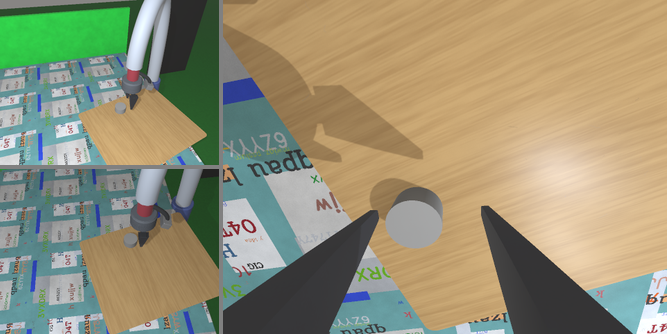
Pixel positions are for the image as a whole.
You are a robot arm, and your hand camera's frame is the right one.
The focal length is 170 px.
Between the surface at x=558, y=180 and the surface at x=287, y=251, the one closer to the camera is the surface at x=558, y=180.
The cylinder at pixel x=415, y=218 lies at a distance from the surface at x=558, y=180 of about 0.142 m.
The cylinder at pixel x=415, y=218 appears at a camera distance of 0.152 m.
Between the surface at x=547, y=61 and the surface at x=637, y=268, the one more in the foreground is the surface at x=547, y=61.
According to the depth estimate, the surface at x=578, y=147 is 0.158 m from the camera.
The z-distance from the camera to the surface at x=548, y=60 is 0.136 m.
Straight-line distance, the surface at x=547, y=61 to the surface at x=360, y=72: 0.150 m.
